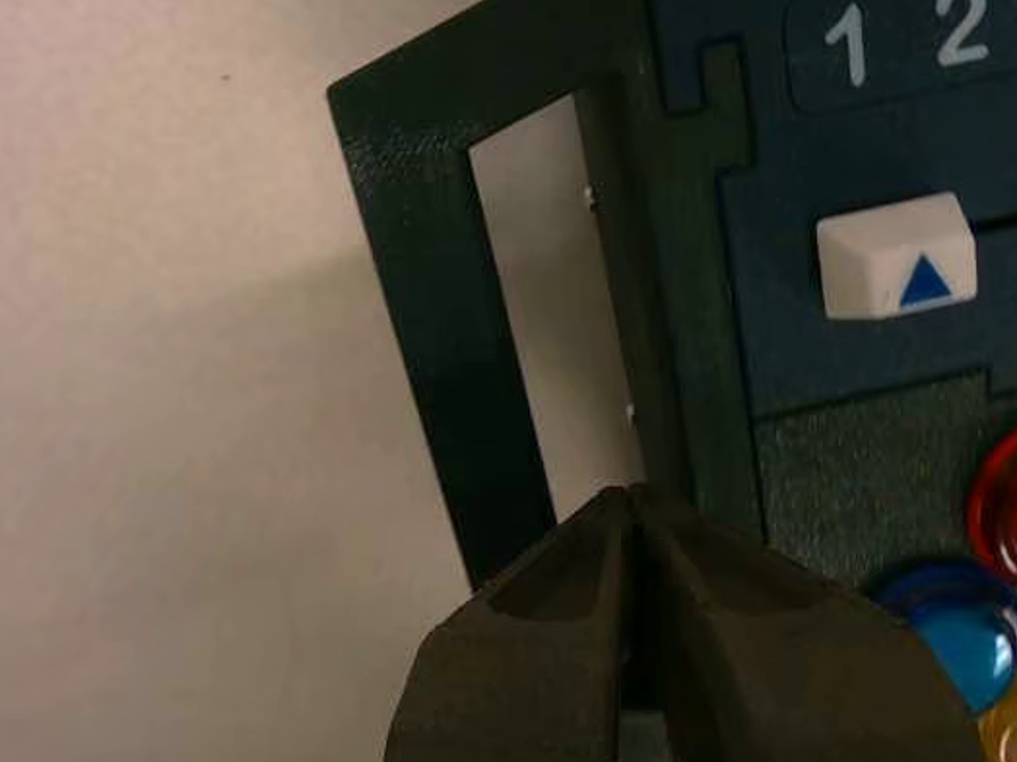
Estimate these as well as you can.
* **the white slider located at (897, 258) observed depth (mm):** 107
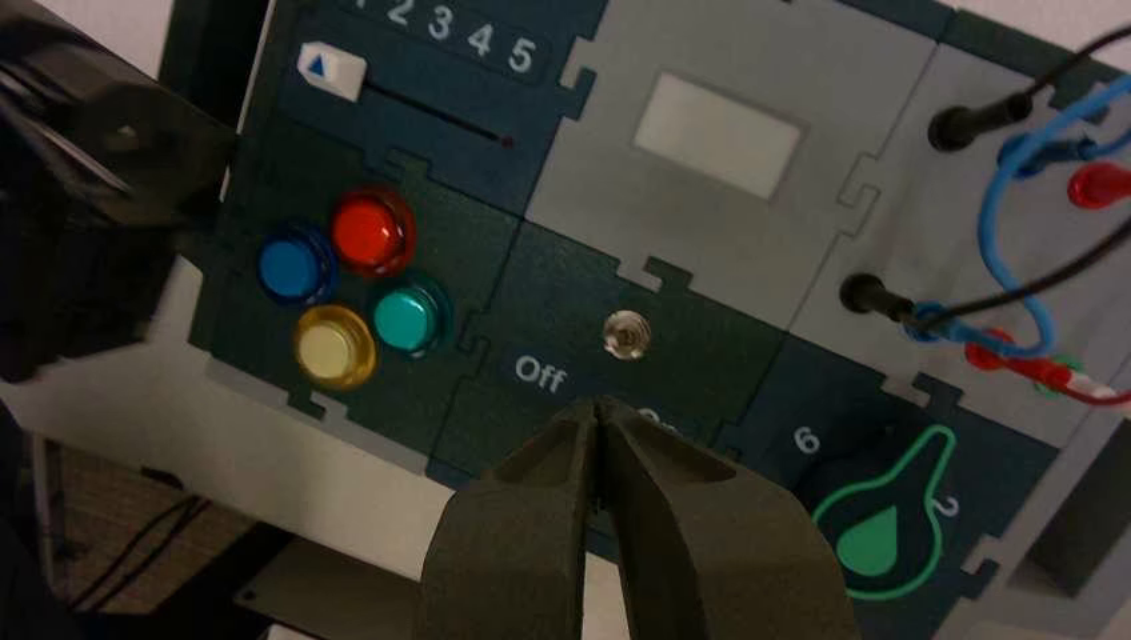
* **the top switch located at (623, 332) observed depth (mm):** 208
